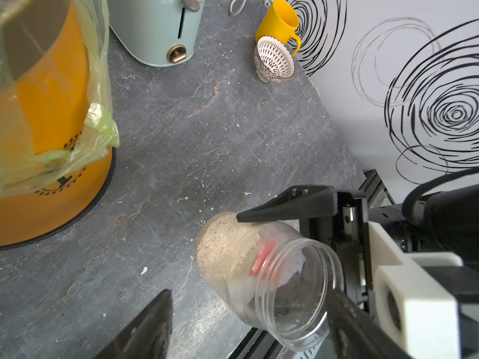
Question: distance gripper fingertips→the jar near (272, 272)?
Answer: Approximately 36 mm

